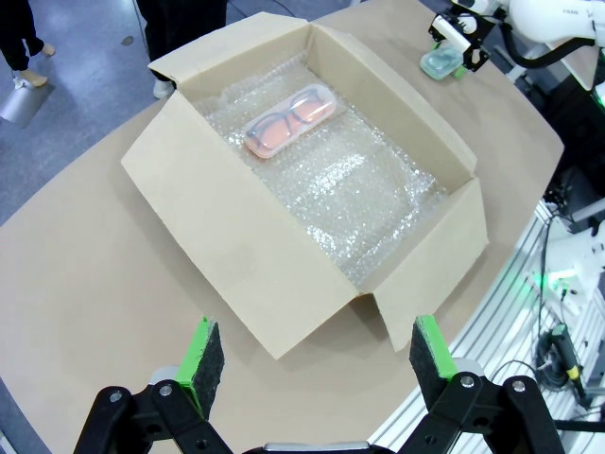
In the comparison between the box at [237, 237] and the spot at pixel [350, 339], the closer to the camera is the box at [237, 237].
